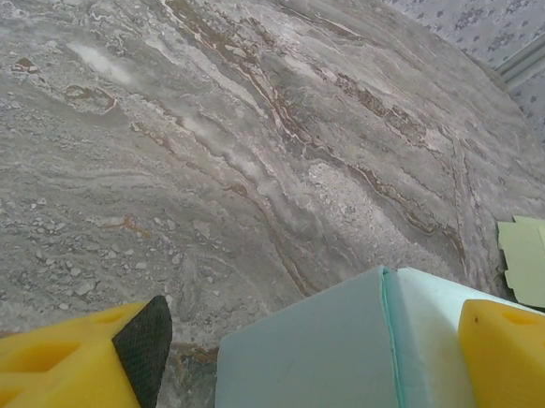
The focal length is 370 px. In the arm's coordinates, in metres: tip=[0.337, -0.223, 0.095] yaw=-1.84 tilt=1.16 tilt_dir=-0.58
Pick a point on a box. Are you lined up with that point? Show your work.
Box: pixel (346, 342)
Going straight down, the gripper lands at: (188, 366)
Error right in the picture ≈ 0.014 m
Error up in the picture ≈ -0.003 m
Picture right, in the arm's axes = (cos(yaw), sin(yaw)) = (cos(-1.84), sin(-1.84)) = (-0.266, -0.964)
Picture up, in the arm's axes = (-sin(yaw), cos(yaw)) = (0.964, -0.266)
Move = error right · picture right + error up · picture up = 0.014 · (-0.266, -0.964) + (-0.003) · (0.964, -0.266) = (-0.007, -0.013) m
New position = tip + move = (0.337, -0.223) + (-0.007, -0.013) = (0.330, -0.236) m
Length of the move = √((-0.007)² + (-0.013)²) = 0.015 m
Lined up (within 0.02 m)? 0.015 < 0.02, so yes
